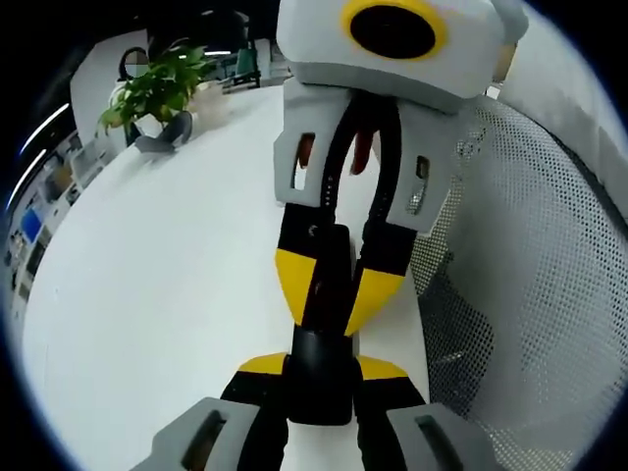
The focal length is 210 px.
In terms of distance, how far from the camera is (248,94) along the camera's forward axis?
2.677ft

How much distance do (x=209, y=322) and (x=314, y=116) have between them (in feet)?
0.521

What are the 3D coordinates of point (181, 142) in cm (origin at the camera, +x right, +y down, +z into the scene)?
(-36.8, -28.3, 38.4)

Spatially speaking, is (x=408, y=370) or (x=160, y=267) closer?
(x=408, y=370)

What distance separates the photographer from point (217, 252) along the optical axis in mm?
182

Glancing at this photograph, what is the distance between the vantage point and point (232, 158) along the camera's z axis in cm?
30.3

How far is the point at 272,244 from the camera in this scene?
188 millimetres

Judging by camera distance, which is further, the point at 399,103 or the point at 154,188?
the point at 154,188

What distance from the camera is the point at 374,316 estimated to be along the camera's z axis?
147 millimetres

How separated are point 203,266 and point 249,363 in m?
0.122

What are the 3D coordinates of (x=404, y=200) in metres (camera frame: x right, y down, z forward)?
(0.038, -0.024, 0.091)

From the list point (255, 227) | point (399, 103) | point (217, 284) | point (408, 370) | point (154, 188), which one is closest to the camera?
point (399, 103)

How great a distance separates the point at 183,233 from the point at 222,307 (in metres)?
0.115

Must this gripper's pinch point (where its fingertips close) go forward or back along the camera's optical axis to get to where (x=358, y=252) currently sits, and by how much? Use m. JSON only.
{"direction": "forward", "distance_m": 0.057}

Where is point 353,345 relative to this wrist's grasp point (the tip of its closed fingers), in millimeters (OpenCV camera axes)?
(23, 15, 10)

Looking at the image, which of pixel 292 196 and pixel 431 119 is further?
pixel 292 196

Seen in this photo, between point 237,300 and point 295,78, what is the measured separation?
0.155 meters

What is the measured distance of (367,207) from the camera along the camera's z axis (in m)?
0.217

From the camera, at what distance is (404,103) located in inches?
2.67

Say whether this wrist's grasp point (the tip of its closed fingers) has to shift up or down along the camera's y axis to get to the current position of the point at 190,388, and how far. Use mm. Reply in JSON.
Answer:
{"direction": "down", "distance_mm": 51}

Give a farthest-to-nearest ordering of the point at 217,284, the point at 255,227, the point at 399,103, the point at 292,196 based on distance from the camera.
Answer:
the point at 255,227
the point at 217,284
the point at 292,196
the point at 399,103

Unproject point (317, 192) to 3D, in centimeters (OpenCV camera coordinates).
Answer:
(-0.3, -2.8, 9.5)

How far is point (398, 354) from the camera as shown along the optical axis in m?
0.128

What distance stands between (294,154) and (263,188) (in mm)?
168

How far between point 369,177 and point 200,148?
36.7 centimetres

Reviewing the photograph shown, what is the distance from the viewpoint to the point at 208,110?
391 millimetres

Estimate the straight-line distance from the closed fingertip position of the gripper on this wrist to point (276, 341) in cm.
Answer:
3.6
